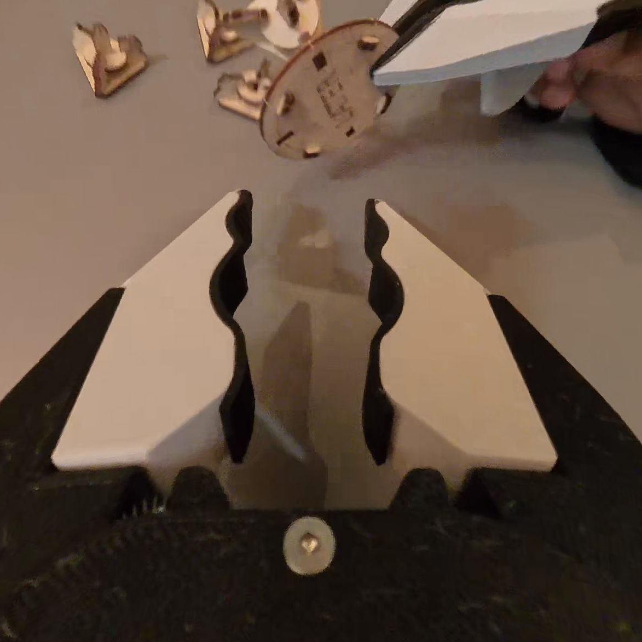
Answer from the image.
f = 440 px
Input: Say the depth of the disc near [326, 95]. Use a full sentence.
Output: The distance between the lens and the disc near [326, 95] is 5.0 inches.
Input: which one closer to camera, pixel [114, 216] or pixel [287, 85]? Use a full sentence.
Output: Comparing pixel [114, 216] and pixel [287, 85], the smaller distance from the camera belongs to pixel [287, 85].
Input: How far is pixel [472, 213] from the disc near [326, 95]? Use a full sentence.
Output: distance from pixel [472, 213] to the disc near [326, 95] is roughly 4.6 inches
